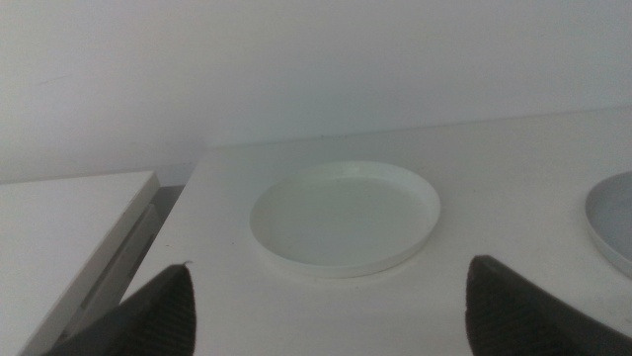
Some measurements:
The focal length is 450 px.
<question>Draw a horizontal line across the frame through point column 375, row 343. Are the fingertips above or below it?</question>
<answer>above</answer>
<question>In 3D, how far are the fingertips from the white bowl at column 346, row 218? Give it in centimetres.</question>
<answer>33.0 cm</answer>
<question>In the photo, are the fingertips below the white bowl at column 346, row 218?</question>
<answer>yes</answer>
